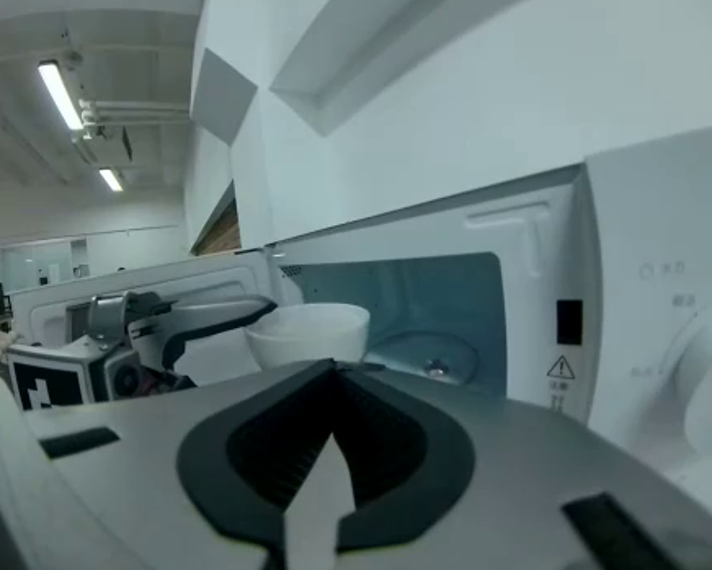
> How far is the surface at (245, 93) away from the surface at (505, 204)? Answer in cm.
I get 75.4cm.
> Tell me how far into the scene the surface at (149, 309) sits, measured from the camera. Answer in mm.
The depth is 152mm.
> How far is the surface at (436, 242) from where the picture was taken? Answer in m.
The camera is 0.136m from the surface at (436, 242).
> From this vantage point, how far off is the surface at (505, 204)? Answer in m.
0.103m or so.
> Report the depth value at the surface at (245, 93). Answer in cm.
Maybe 52.4cm.
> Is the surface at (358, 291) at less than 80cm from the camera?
Yes
